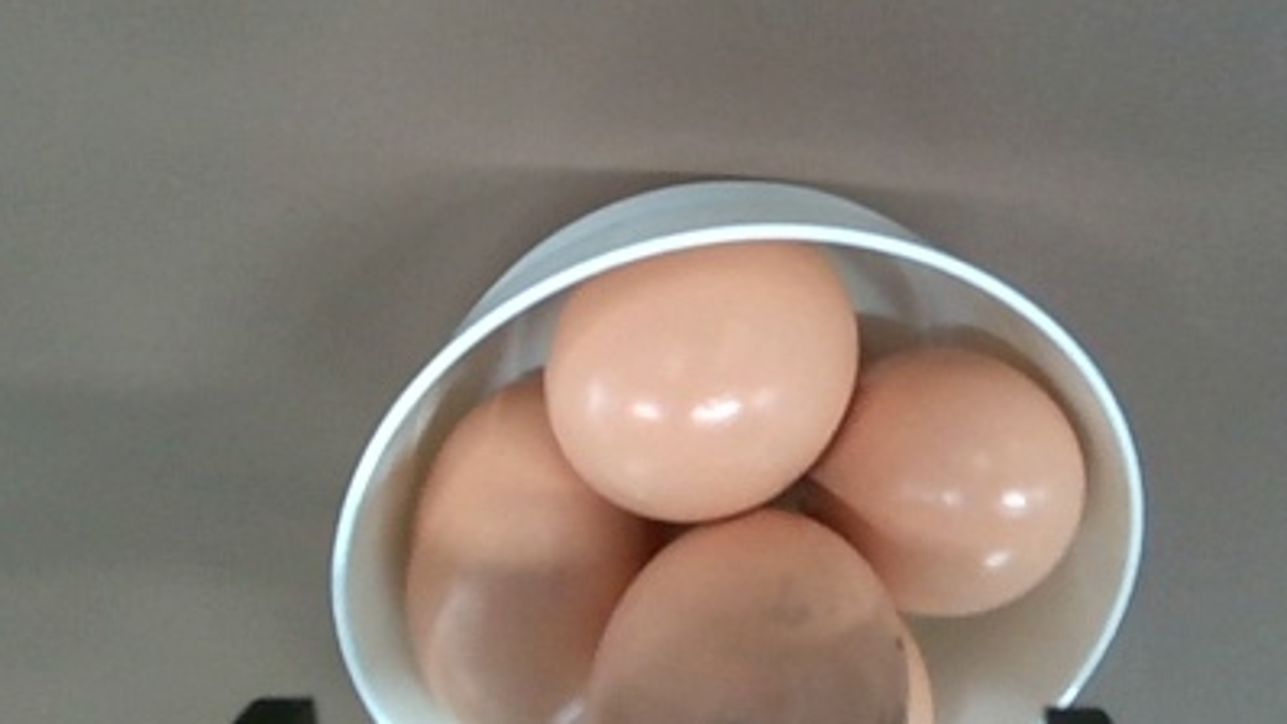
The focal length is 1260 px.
Operator: For my lab report, what is the width of the egg at pixel (x=706, y=363)? Use millimetres.
Robot: 42 millimeters, roughly.
Operator: how far apart the egg at pixel (x=706, y=363) and the white bowl at pixel (x=1020, y=660)
Use millimetres.
Robot: My estimate is 83 millimeters.
Operator: I'm trying to tell which is farther from the camera, the white bowl at pixel (x=1020, y=660) or the egg at pixel (x=706, y=363).
Robot: The farther one is the white bowl.
